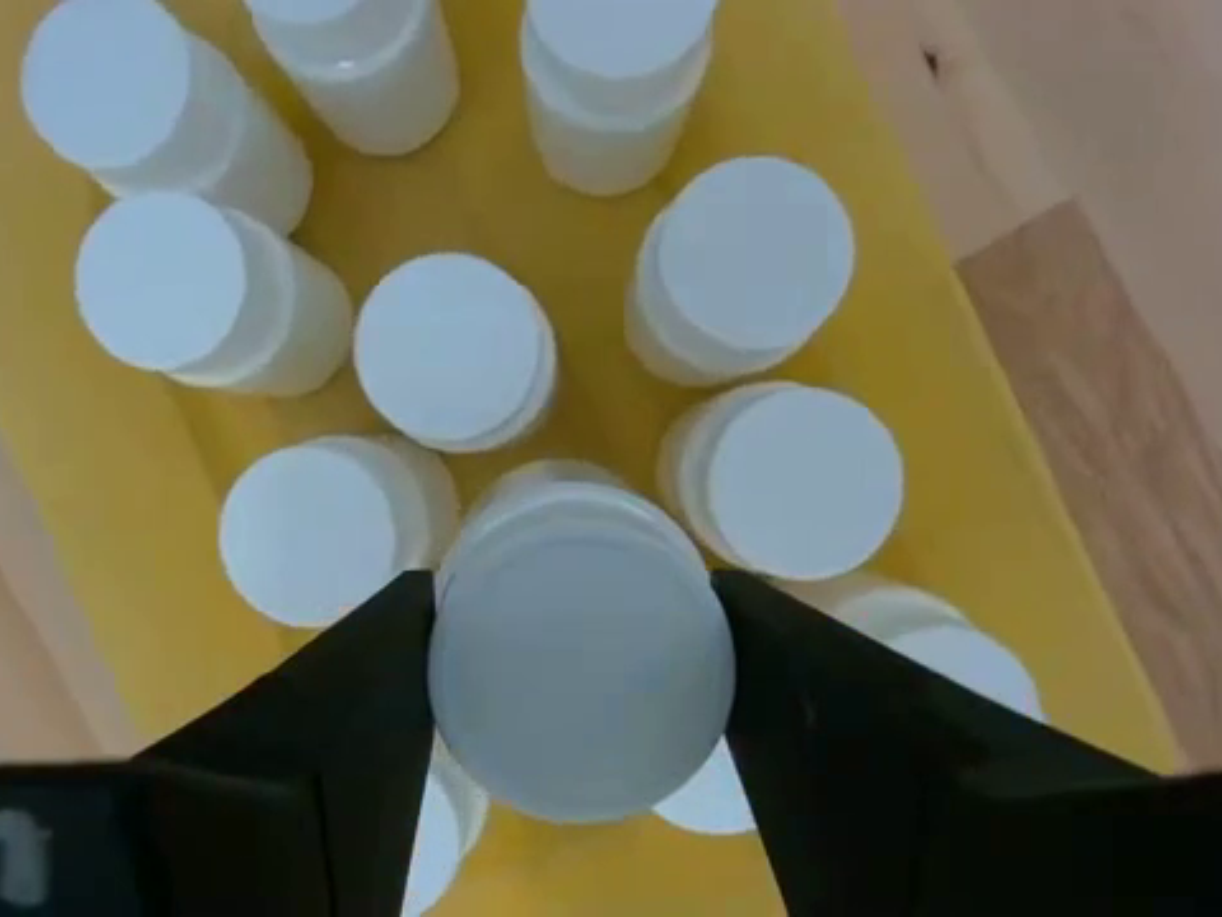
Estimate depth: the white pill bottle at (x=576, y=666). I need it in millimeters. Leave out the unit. 93
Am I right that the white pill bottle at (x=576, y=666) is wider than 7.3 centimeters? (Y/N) N
